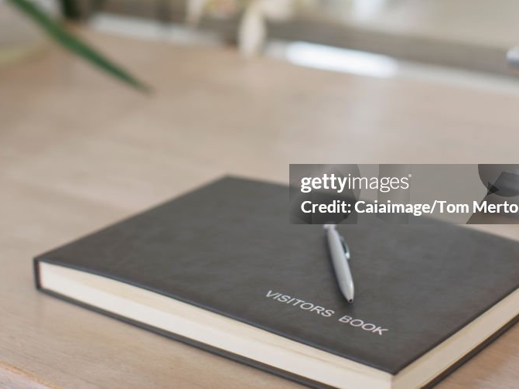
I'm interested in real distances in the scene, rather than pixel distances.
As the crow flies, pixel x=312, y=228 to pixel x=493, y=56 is 53 cm.
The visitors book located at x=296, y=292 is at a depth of 90 cm.
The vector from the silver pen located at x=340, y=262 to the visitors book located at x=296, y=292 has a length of 4 cm.
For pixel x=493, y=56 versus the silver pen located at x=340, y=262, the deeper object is pixel x=493, y=56.
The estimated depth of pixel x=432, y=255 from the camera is 95 cm.
